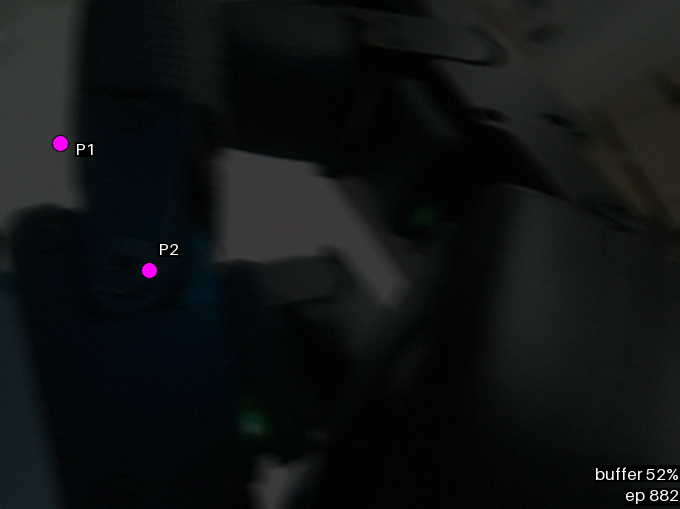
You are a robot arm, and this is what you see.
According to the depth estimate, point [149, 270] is 6.9cm from the camera.
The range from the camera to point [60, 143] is 33.6cm.
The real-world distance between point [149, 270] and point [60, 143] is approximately 30.3cm.
